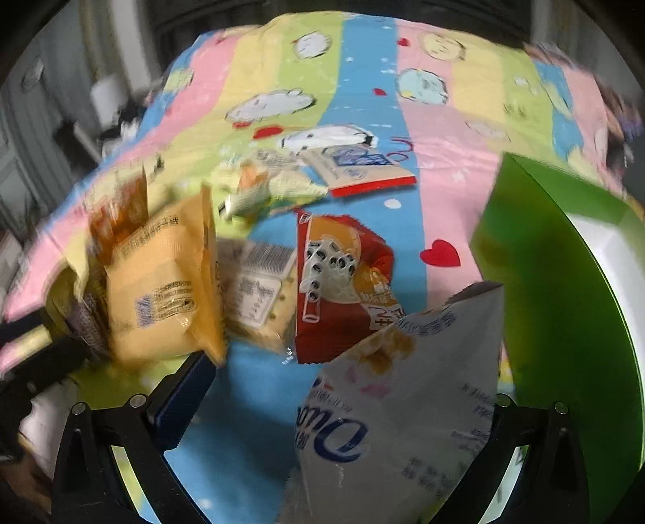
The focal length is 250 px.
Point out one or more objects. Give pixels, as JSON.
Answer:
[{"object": "white snack bag", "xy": [403, 403]}]

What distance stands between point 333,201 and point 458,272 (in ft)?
0.33

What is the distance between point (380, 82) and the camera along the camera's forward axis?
1.205 ft

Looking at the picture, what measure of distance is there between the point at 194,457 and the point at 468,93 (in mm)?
623

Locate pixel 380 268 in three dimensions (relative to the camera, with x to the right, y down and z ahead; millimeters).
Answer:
(31, -4, 125)

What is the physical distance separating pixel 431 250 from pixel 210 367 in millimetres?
140

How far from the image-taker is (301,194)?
0.17 m

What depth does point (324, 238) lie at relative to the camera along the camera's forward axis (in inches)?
4.41

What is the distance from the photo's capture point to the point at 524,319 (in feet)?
0.28

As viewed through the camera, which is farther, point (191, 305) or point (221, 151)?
point (221, 151)

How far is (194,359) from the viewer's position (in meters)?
0.09

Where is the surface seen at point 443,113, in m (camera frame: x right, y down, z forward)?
(0.210, -0.276, 0.319)

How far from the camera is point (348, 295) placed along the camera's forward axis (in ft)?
0.35

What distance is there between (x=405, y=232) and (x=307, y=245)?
0.08 m

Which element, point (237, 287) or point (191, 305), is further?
point (237, 287)

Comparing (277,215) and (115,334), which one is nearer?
(115,334)

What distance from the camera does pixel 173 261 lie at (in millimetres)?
93

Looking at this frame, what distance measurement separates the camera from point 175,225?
98 millimetres
